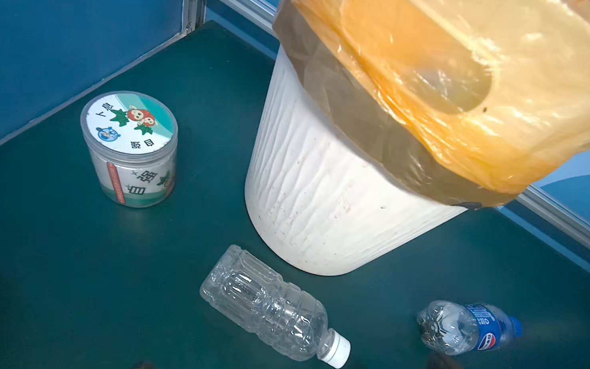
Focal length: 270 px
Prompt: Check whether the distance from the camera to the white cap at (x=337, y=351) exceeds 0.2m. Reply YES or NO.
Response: YES.

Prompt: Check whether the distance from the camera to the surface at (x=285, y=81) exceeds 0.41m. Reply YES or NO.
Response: NO.

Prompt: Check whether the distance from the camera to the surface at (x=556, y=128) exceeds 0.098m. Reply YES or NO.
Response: YES.

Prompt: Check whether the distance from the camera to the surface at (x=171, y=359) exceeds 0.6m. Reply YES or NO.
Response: NO.

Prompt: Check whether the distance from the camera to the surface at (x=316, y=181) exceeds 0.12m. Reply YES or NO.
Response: YES.

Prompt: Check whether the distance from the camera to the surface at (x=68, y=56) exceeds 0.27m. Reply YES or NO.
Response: YES.

